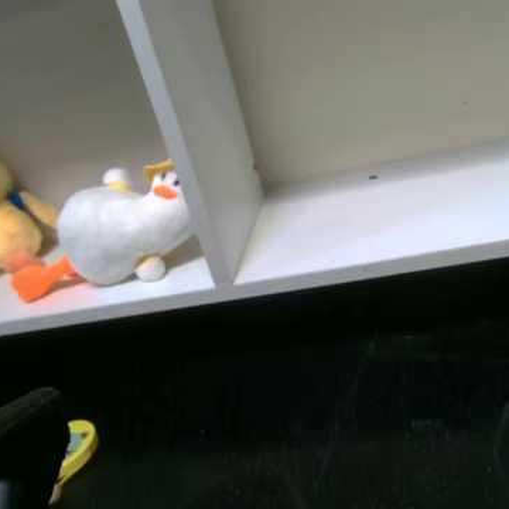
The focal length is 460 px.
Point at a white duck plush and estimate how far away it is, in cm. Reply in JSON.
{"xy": [122, 226], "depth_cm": 34.0}
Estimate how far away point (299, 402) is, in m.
0.331
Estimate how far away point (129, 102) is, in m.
0.435
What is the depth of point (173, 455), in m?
0.314
